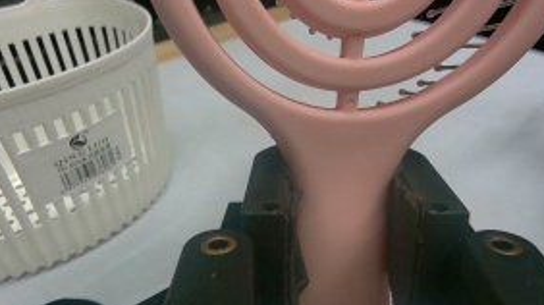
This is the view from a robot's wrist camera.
Query: In a list sorted by increasing x-coordinate, would an object exactly at the image centre come before or after the basket at x=27, y=147?
Result: After.
Query: If the left and right halves of the photo were swapped, would the part of the basket at x=27, y=147 end up in the left half?
Result: No.
